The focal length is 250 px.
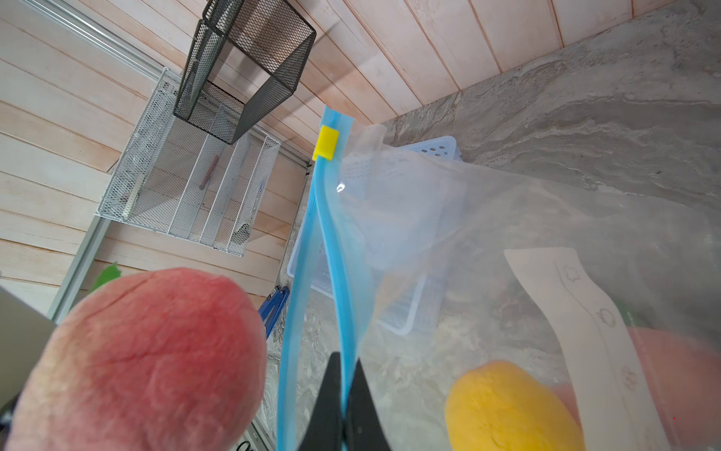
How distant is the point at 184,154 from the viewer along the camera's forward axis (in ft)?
2.088

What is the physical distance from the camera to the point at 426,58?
44.9 centimetres

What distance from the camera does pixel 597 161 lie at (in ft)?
0.936

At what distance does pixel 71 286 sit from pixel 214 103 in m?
0.496

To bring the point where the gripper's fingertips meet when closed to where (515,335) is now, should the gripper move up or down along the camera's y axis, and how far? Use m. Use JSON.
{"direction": "down", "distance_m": 0.073}

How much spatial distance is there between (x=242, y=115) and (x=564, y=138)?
2.042ft

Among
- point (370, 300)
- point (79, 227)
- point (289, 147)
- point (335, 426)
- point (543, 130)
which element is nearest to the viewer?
point (335, 426)

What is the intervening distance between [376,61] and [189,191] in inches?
20.96

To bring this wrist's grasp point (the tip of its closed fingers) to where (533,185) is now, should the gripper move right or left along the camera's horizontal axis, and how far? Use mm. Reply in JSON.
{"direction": "right", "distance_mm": 240}

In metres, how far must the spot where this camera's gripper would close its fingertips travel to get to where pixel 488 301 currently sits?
0.296

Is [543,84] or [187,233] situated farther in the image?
[187,233]

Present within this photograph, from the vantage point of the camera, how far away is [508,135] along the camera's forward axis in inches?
14.74

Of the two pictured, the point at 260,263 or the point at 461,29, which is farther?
the point at 260,263

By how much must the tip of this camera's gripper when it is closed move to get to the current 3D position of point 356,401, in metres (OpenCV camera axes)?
(0.002, -0.005, -0.026)

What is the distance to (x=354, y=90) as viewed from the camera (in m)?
0.563

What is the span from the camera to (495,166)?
14.64 inches

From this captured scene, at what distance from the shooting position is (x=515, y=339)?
29.3 centimetres

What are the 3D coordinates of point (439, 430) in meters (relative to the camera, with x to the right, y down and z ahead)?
(0.117, 0.244, 0.316)

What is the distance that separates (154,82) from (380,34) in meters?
0.623

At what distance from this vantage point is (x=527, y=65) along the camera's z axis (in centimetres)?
38.7

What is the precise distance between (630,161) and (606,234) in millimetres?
78

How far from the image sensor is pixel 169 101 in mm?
611

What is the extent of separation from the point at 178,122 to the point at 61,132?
9.35 inches

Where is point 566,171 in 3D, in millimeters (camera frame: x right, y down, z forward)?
(267, -58, 304)

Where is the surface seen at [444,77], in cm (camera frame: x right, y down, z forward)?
(18.5, -25.3, 47.0)

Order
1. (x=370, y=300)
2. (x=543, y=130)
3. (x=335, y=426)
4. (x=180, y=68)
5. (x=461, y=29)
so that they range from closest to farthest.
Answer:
(x=335, y=426) < (x=370, y=300) < (x=543, y=130) < (x=461, y=29) < (x=180, y=68)

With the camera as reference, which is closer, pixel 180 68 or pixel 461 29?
pixel 461 29
